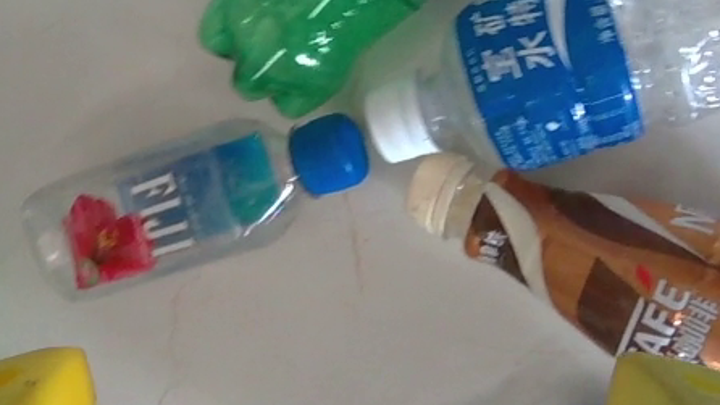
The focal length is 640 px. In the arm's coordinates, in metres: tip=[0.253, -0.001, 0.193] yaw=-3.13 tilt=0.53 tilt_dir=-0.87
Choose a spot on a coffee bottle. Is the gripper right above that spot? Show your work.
Coffee bottle: pixel (636, 284)
Spot straight below the gripper: (490, 223)
Error right in the image ≈ 0.048 m
Error up in the image ≈ -0.015 m
Image right, in the arm's axes = (cos(yaw), sin(yaw)) = (cos(-3.13), sin(-3.13)) = (-1.000, -0.012)
Image up, in the arm's axes = (-sin(yaw), cos(yaw)) = (0.012, -1.000)
Move = error right × image right + error up × image up = 0.048 × (-1.000, -0.012) + (-0.015) × (0.012, -1.000) = (-0.048, 0.014) m
Goal = tip + move = (0.253, -0.001) + (-0.048, 0.014) = (0.205, 0.013) m
Distance to move = √((-0.048)² + 0.014²) = 0.050 m
Lined up (within 0.02 m)? 0.050 ≥ 0.02, so no
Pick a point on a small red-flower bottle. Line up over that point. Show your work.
Small red-flower bottle: pixel (176, 207)
Spot straight below the gripper: (490, 223)
Error right in the image ≈ -0.123 m
Error up in the image ≈ 0.000 m
Image right, in the arm's axes = (cos(yaw), sin(yaw)) = (cos(-3.13), sin(-3.13)) = (-1.000, -0.012)
Image up, in the arm's axes = (-sin(yaw), cos(yaw)) = (0.012, -1.000)
Move = error right × image right + error up × image up = -0.123 × (-1.000, -0.012) + 0.000 × (0.012, -1.000) = (0.123, 0.001) m
Goal = tip + move = (0.253, -0.001) + (0.123, 0.001) = (0.376, 0.000) m
Distance to move = √(0.123² + 0.001²) = 0.123 m
Lined up already (within 0.02 m)? 0.123 ≥ 0.02, so no
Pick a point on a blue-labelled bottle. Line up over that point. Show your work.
Blue-labelled bottle: pixel (556, 66)
Spot straight below the gripper: (490, 223)
Error right in the image ≈ 0.023 m
Error up in the image ≈ 0.053 m
Image right, in the arm's axes = (cos(yaw), sin(yaw)) = (cos(-3.13), sin(-3.13)) = (-1.000, -0.012)
Image up, in the arm's axes = (-sin(yaw), cos(yaw)) = (0.012, -1.000)
Move = error right × image right + error up × image up = 0.023 × (-1.000, -0.012) + 0.053 × (0.012, -1.000) = (-0.022, -0.053) m
Goal = tip + move = (0.253, -0.001) + (-0.022, -0.053) = (0.231, -0.054) m
Distance to move = √((-0.022)² + (-0.053)²) = 0.057 m
Lined up already (within 0.02 m)? 0.057 ≥ 0.02, so no
